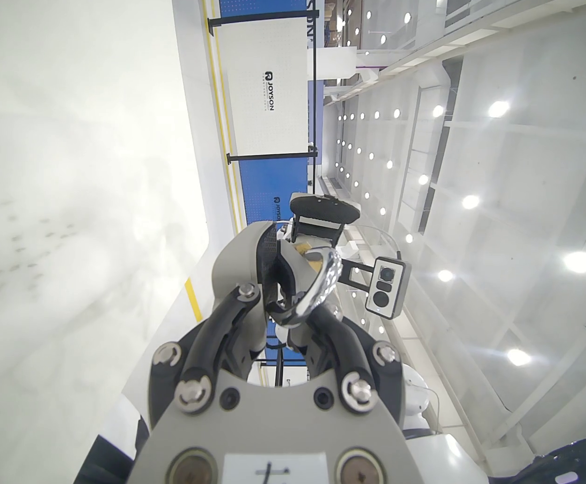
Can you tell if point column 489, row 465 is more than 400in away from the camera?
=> No.
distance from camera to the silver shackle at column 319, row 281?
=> Roughly 9.6cm.
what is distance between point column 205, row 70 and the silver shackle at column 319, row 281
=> Roughly 285.8cm.
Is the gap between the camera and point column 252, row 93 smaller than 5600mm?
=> Yes.
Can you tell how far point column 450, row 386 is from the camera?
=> Roughly 527.9cm.
